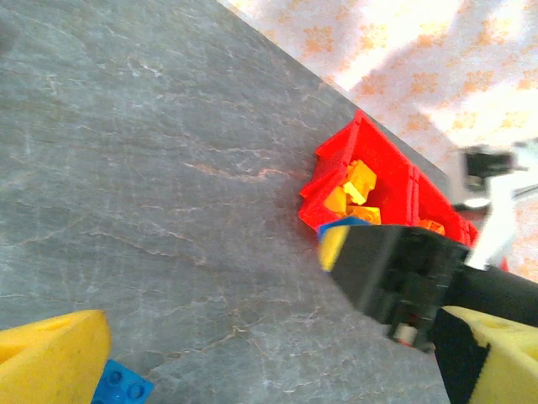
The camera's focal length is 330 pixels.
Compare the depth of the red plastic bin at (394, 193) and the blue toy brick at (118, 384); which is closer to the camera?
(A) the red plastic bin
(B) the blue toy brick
B
